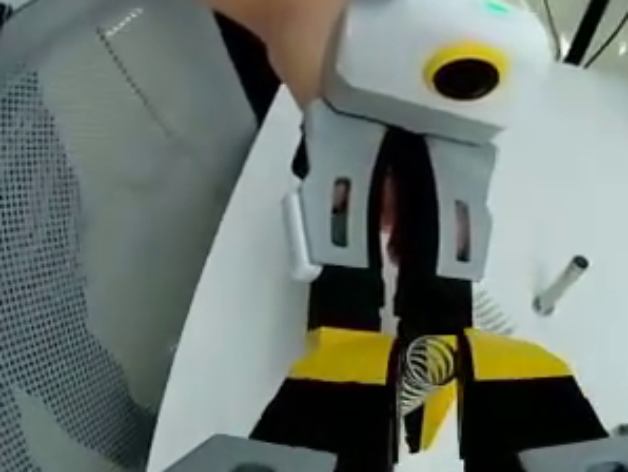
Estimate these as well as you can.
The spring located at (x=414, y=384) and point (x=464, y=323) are 44 mm apart.
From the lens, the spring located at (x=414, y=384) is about 128 mm away.
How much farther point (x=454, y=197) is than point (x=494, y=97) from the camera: 33 mm.
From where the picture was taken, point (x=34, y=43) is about 196 mm away.
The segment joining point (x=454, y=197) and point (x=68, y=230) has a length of 208 mm.
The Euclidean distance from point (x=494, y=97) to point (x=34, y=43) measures 235 mm.
